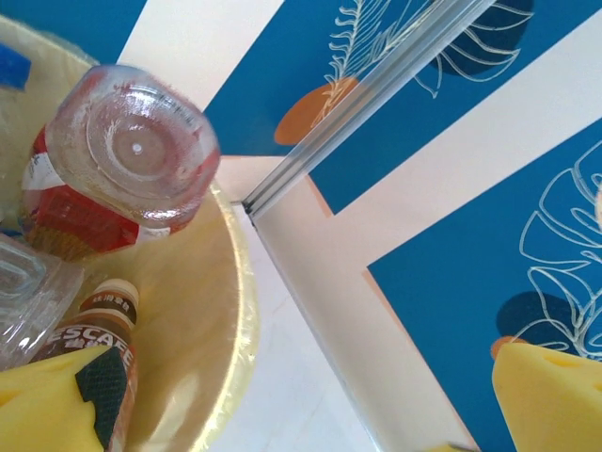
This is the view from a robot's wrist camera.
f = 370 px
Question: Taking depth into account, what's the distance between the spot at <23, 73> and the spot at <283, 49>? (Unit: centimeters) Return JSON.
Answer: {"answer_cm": 28}

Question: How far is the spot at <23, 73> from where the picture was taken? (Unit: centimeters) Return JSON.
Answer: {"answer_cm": 21}

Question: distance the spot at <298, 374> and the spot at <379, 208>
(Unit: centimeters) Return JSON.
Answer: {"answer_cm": 31}

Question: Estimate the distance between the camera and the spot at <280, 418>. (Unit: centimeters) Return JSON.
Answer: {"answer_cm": 53}

